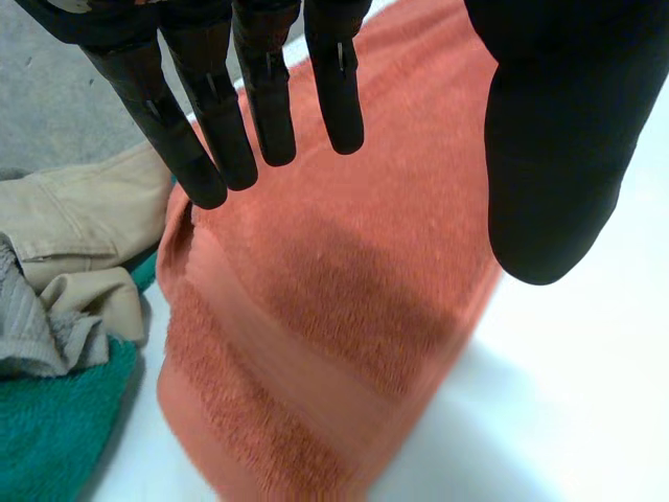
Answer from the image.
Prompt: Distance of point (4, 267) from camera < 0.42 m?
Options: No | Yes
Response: Yes

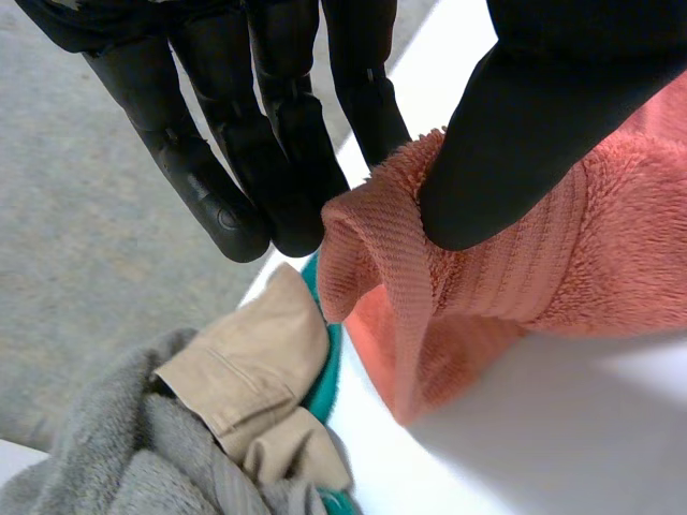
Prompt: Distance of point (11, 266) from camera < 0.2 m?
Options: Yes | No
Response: No

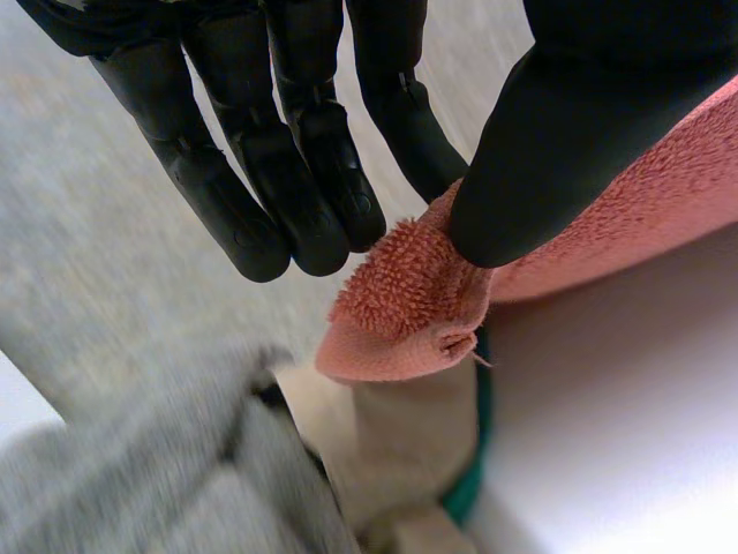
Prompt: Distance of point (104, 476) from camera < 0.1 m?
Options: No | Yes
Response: No

